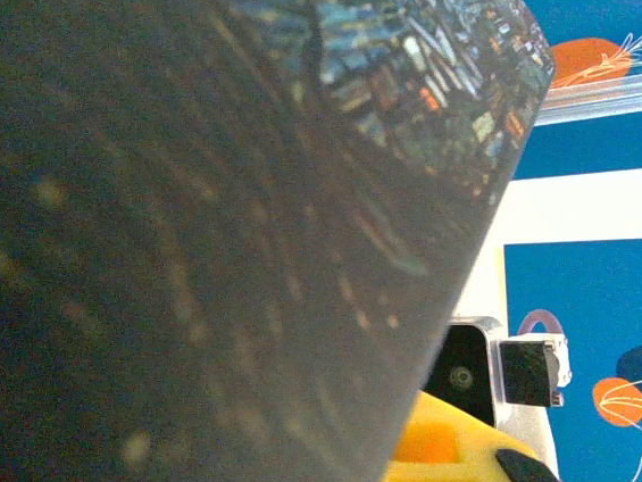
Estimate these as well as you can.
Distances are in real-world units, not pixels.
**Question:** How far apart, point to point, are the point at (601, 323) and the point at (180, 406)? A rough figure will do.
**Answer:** roughly 72 cm

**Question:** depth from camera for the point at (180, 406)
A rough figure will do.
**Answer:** roughly 5 cm

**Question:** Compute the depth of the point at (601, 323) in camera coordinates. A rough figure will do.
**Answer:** roughly 63 cm

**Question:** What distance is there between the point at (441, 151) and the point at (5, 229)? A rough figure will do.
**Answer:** roughly 6 cm

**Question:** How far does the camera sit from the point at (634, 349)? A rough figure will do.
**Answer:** roughly 61 cm

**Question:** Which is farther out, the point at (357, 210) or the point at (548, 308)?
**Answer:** the point at (548, 308)

